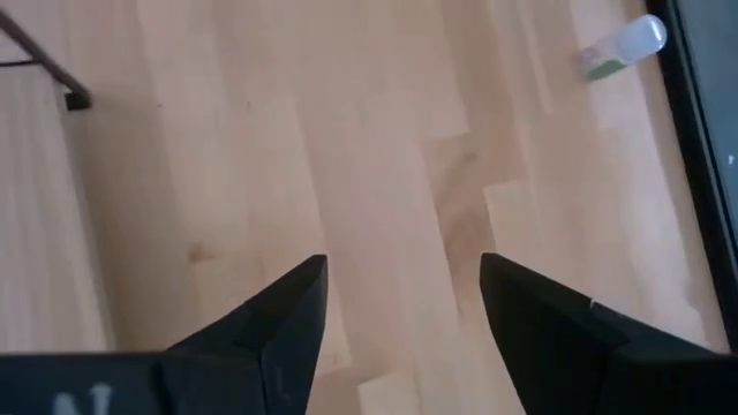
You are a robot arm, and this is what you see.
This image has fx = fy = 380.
What's the white-capped bottle's width? Give it in cm.
Answer:
3.2 centimetres.
How far off is the white-capped bottle from whoever took this picture? Give it in cm.
Answer:
31.8 centimetres.
